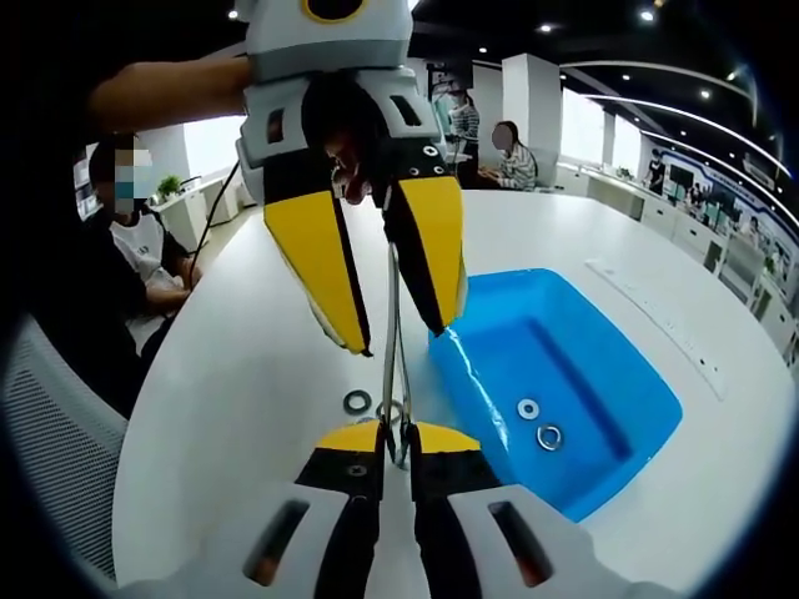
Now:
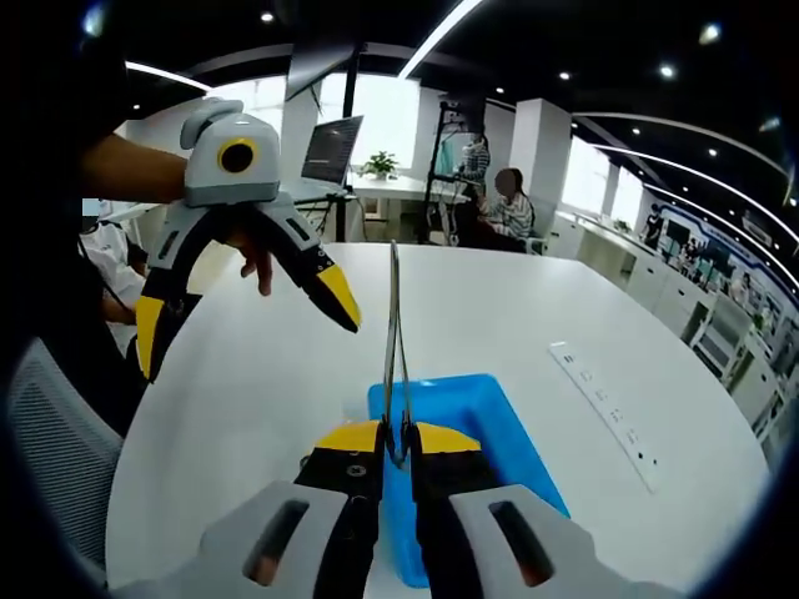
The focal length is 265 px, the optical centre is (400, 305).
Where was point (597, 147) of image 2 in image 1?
[589, 97]
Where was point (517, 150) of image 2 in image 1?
[509, 106]
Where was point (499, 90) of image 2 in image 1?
[483, 50]
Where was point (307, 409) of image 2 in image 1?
hidden
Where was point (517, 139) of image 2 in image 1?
[507, 95]
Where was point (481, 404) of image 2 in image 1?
[546, 302]
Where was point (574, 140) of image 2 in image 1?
[565, 91]
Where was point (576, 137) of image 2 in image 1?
[566, 89]
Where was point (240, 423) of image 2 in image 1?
[264, 368]
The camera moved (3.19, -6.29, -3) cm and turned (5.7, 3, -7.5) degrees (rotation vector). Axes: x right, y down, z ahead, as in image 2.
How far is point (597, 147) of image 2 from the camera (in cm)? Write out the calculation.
Same point in image 1: (589, 97)
Lens distortion: too large to triangulate
Estimated depth ≈ 336.4 cm
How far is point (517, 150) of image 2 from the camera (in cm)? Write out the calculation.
Same point in image 1: (509, 106)
Lens distortion: too large to triangulate
Estimated depth ≈ 344.7 cm
